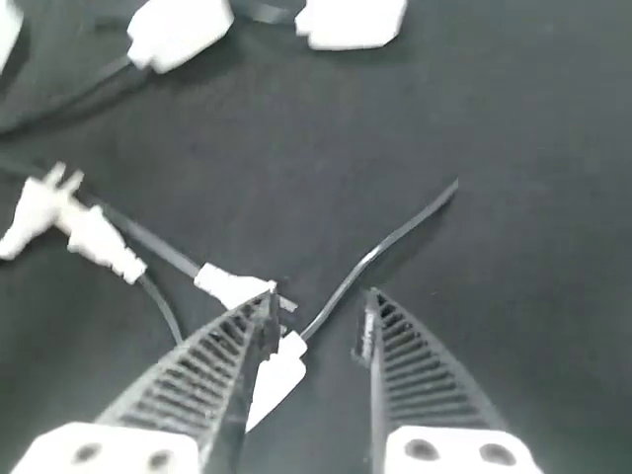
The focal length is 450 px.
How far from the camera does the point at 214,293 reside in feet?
0.76

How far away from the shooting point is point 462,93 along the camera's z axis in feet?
0.86

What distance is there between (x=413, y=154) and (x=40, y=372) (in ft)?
0.73

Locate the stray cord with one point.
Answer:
(388, 241)

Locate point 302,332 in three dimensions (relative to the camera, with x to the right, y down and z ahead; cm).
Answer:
(-0.4, 5.2, 23.1)

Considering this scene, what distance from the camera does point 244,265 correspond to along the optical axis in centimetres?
23.5

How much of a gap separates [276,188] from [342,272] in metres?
0.06

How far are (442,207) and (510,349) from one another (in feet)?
0.27

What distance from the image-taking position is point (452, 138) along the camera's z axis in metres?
0.26

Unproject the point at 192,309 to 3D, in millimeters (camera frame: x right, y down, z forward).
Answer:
(-60, 40, 229)

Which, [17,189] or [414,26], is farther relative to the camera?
[414,26]

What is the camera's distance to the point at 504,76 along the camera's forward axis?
0.873 ft

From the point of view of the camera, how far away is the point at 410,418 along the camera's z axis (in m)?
0.08

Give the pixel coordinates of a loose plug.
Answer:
(229,284)

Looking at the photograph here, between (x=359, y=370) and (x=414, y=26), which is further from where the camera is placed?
(x=414, y=26)

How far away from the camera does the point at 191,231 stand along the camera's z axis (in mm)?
236

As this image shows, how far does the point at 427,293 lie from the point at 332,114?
0.11 m

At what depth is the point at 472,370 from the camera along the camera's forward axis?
0.23 meters
